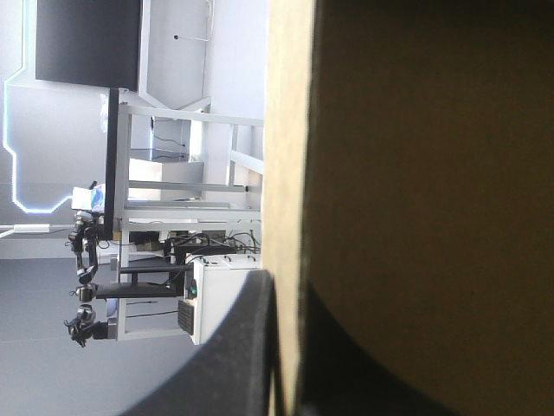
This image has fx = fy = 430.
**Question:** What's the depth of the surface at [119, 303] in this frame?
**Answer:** approximately 2.55 m

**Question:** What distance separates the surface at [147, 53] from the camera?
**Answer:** approximately 3.76 m

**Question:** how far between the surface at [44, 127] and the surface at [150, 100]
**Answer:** approximately 0.92 m

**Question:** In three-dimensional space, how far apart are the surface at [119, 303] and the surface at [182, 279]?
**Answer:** approximately 0.42 m

